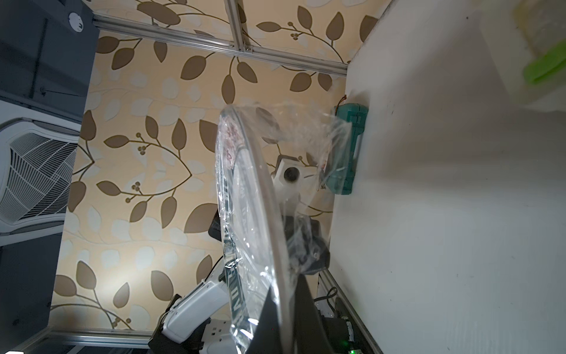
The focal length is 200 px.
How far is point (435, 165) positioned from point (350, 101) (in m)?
0.42

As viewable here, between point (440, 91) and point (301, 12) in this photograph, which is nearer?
point (440, 91)

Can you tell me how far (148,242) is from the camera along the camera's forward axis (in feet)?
2.55

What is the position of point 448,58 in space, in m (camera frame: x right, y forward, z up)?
(0.226, 0.275, 0.150)

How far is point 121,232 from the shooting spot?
77.1 centimetres

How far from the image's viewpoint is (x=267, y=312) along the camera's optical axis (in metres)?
0.07

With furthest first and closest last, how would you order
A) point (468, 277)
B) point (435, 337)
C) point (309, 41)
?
point (309, 41) > point (435, 337) > point (468, 277)

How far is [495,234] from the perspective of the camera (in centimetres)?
19.8

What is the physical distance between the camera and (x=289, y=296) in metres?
0.07

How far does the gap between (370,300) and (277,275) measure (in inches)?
17.12

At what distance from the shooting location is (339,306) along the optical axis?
573 millimetres

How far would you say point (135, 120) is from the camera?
2.541ft

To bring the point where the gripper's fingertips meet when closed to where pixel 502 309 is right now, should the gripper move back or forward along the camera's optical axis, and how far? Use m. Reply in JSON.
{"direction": "forward", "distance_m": 0.092}

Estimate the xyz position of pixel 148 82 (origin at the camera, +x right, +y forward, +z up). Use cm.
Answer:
(-53.9, 77.7, 33.7)

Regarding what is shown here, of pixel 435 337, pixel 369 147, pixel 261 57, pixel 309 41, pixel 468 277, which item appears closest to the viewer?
pixel 468 277

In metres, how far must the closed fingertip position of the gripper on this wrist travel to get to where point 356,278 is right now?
0.46

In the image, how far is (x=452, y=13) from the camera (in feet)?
0.91

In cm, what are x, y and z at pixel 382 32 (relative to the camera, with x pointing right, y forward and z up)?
(22.7, 46.5, 30.9)

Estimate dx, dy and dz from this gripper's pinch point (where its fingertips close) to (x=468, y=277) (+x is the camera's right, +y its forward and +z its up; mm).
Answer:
(203, 125, -56)

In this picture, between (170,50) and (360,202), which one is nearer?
(360,202)

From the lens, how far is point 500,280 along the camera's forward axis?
191 millimetres

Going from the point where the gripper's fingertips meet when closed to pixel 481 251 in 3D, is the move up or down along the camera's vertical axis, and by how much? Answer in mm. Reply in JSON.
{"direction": "down", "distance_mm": 26}

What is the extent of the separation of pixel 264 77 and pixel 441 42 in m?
0.63

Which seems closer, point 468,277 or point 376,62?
point 468,277

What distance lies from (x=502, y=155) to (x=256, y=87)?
0.76m

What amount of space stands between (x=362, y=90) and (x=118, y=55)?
0.92m

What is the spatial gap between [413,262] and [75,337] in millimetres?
1193
